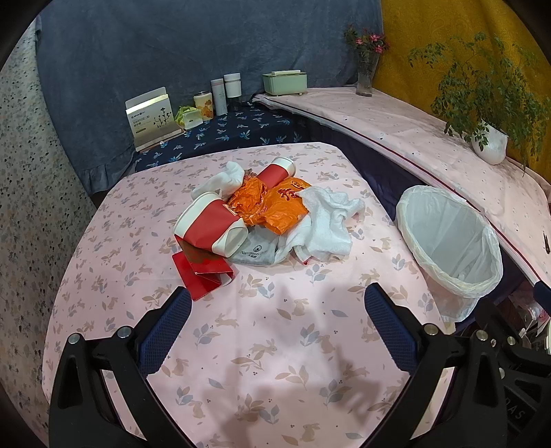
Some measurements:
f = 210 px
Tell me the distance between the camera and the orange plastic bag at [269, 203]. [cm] 27.8 cm
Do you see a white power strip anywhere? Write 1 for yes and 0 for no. 0
